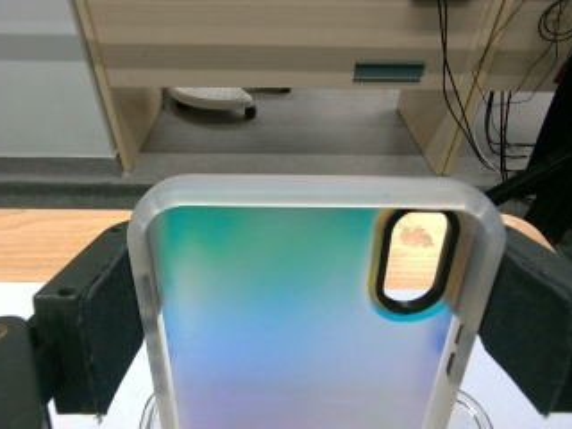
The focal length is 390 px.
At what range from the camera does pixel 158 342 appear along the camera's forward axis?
3.16 inches

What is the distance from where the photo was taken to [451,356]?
0.290 ft

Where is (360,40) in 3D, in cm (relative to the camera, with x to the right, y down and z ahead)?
(21.7, -51.3, 114.8)

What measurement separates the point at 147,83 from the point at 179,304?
1298 millimetres

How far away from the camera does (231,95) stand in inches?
67.22

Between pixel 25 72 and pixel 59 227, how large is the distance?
1.15 metres

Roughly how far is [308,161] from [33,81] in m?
0.97

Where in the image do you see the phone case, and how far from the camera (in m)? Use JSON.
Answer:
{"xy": [295, 313], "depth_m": 0.084}

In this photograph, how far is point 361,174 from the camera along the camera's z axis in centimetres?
148.5

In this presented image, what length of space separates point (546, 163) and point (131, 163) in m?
1.34

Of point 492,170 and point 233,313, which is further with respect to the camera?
point 492,170

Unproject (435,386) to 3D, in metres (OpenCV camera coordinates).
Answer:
(0.035, 0.041, 0.092)

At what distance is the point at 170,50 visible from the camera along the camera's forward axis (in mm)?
1159

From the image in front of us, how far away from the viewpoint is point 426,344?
0.09m

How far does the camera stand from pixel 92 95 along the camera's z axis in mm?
1219

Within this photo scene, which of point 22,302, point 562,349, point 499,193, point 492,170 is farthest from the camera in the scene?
point 492,170

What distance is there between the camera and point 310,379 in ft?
0.30

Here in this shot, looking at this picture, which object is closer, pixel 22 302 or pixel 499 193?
pixel 22 302
